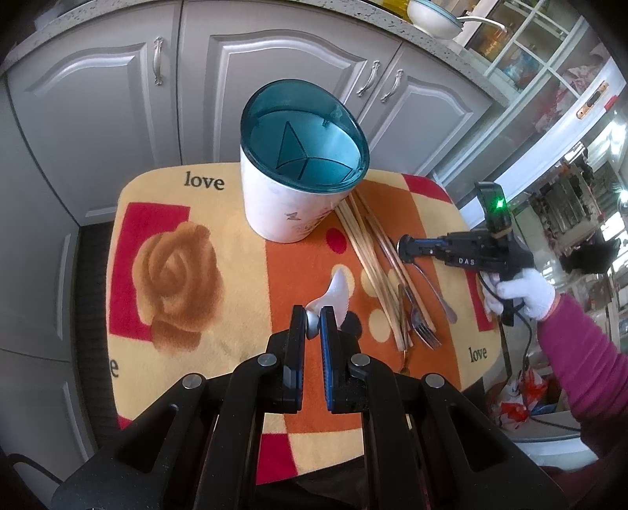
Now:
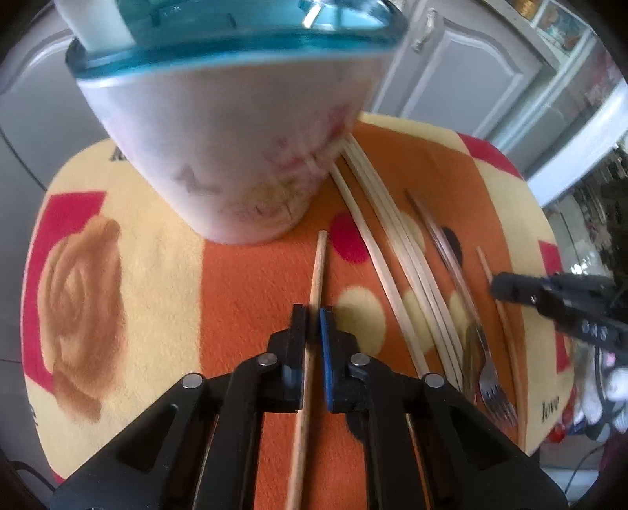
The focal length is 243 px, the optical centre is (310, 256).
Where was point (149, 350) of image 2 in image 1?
[238, 296]
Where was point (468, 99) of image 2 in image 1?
[423, 135]
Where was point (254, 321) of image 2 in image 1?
[294, 278]
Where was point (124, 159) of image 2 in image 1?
[196, 185]
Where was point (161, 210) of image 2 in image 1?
[236, 222]
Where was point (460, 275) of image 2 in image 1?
[394, 261]
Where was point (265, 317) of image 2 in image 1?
[299, 276]
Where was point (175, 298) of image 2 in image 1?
[253, 268]
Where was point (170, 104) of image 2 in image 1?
[306, 198]
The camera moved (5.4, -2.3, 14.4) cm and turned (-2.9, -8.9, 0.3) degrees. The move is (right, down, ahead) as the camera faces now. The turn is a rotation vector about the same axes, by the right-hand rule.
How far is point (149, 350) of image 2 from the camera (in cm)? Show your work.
Same point in image 1: (238, 296)
Lens distortion: too large to triangulate
Depth ≈ 10.5 cm
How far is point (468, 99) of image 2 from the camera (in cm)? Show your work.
Same point in image 1: (423, 135)
Lens distortion: too large to triangulate
Depth ≈ 41.9 cm
